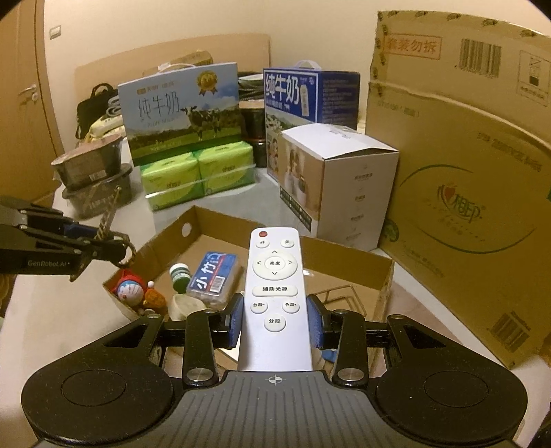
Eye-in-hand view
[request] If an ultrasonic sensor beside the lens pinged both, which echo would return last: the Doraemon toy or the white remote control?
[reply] the Doraemon toy
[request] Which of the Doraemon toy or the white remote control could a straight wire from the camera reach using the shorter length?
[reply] the white remote control
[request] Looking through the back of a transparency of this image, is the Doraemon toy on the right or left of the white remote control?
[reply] right
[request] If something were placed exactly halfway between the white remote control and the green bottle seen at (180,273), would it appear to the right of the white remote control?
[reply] no
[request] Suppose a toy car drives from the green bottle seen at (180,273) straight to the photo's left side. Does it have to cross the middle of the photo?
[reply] no
